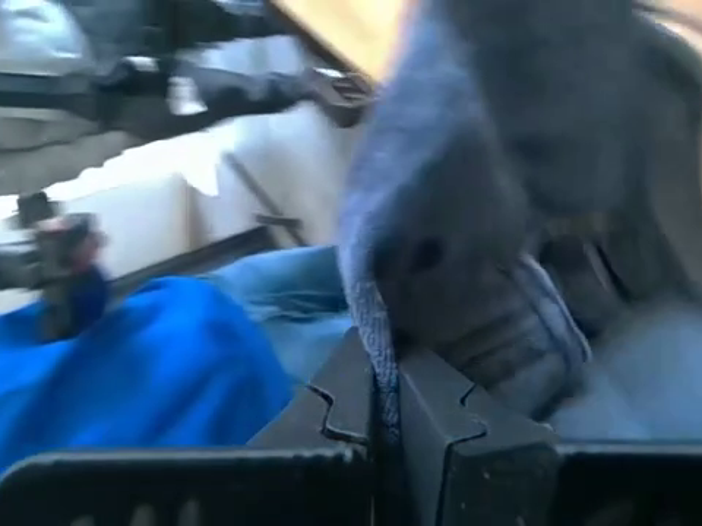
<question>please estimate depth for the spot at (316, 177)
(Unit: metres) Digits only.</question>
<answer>2.144</answer>
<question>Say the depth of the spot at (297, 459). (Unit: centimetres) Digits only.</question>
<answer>3.4</answer>
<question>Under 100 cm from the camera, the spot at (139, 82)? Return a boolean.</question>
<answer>true</answer>
